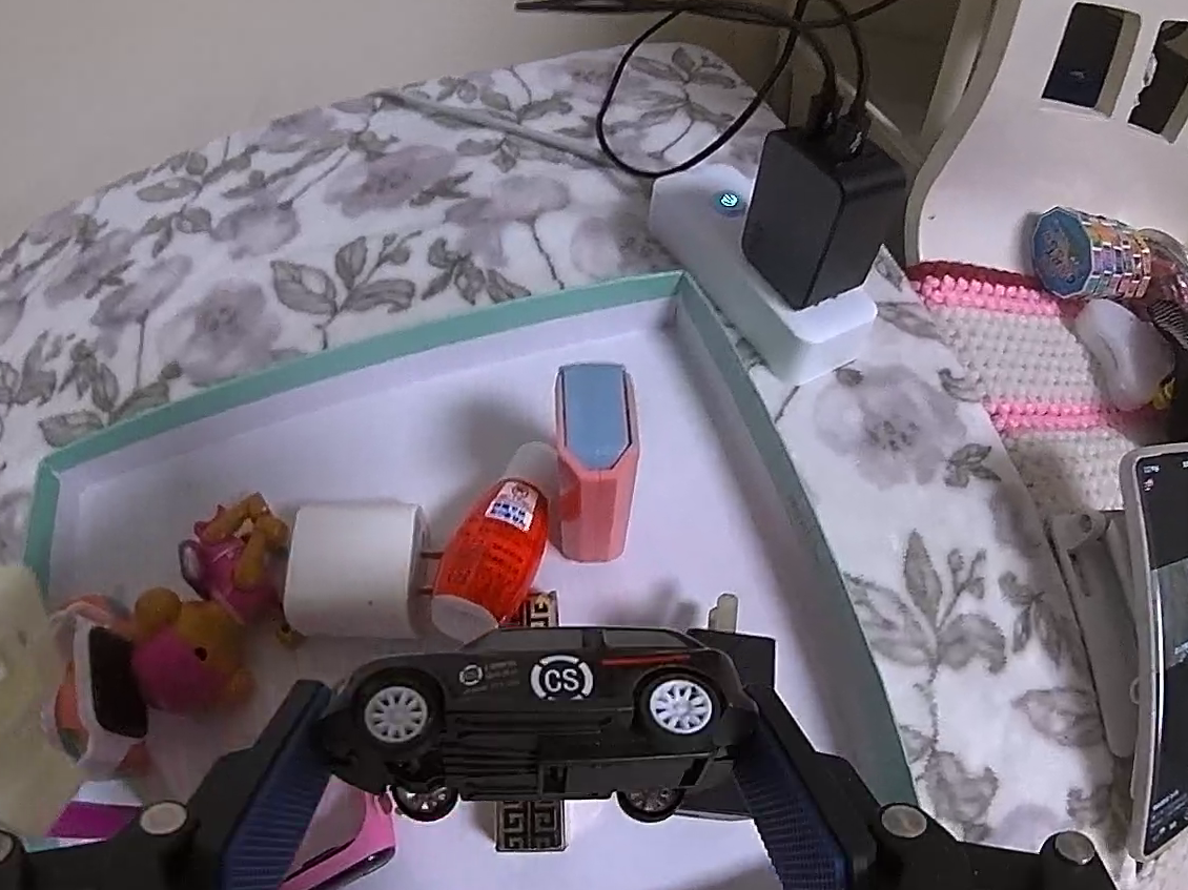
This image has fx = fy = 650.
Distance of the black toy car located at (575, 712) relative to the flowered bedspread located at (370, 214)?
12.0 in
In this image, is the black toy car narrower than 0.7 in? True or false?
False
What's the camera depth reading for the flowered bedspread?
12.4 in
